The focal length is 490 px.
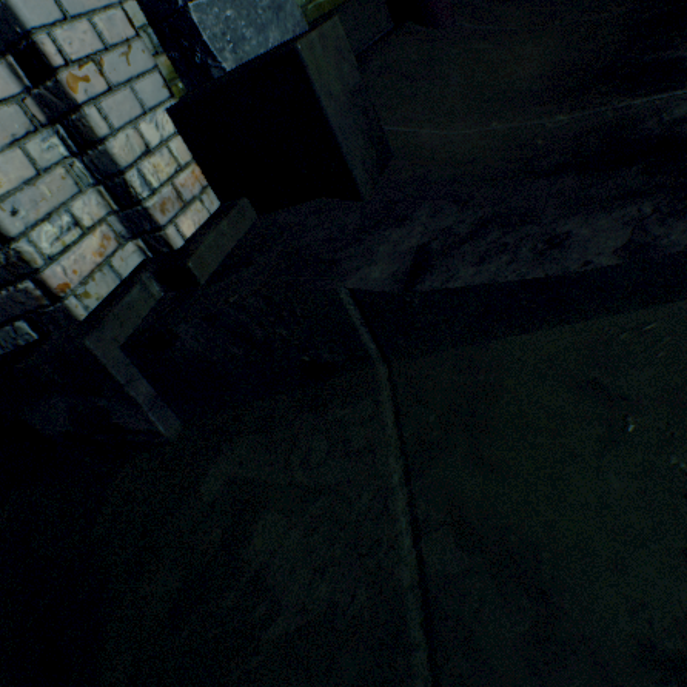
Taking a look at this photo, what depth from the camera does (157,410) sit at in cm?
134

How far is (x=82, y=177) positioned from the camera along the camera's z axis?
1313mm

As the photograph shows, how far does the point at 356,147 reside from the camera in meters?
1.41

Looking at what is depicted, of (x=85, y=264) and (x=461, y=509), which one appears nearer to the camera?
(x=461, y=509)

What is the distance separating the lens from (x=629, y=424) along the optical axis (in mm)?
943

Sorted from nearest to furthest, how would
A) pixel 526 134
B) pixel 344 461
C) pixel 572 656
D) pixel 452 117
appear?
pixel 572 656, pixel 344 461, pixel 526 134, pixel 452 117

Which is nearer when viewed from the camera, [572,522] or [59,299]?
[572,522]

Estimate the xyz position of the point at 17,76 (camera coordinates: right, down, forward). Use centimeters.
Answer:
(-84, -69, 114)

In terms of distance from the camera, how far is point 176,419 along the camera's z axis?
4.58ft

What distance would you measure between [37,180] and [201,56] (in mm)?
711

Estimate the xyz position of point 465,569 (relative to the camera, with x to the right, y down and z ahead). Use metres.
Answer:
(0.20, 0.37, 0.89)

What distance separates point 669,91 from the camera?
1.48 meters

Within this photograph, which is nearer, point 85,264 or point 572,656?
point 572,656

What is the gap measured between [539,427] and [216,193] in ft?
3.87

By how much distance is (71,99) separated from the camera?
3.78 feet

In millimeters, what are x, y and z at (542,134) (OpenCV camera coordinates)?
(631, -669, 1555)

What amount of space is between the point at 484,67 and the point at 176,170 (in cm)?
158

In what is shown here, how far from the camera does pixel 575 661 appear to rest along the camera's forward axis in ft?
2.48

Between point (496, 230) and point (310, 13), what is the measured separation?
5.97 feet

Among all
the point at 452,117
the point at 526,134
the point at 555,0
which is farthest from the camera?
the point at 555,0

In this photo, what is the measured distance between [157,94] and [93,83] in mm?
230

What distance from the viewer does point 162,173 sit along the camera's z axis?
138 centimetres

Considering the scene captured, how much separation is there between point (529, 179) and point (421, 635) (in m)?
1.12
